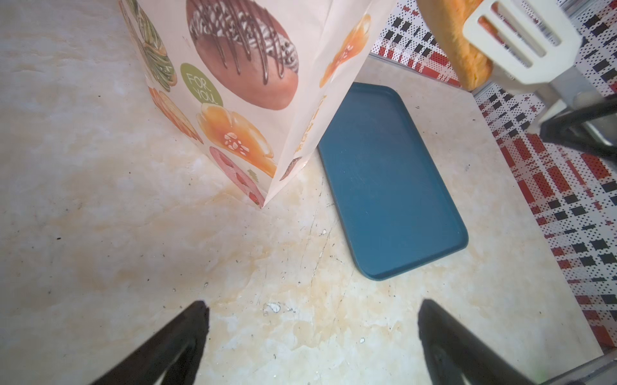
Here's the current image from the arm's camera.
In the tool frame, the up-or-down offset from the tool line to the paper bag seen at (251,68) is 0.090m up.
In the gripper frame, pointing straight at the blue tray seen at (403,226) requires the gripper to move down.
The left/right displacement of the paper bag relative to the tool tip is 0.036m to the left.
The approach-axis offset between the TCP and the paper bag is 0.090m.
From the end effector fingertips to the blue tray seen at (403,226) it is 0.332m.
